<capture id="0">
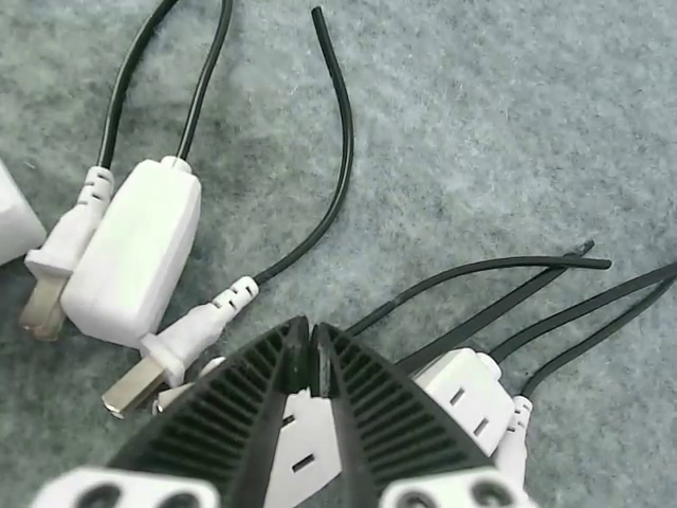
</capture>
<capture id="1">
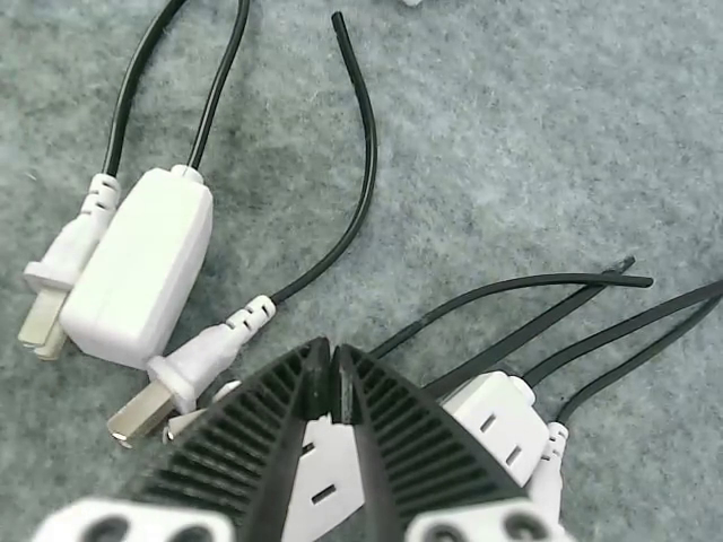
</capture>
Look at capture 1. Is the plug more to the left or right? left
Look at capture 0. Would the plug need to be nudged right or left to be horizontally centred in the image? right
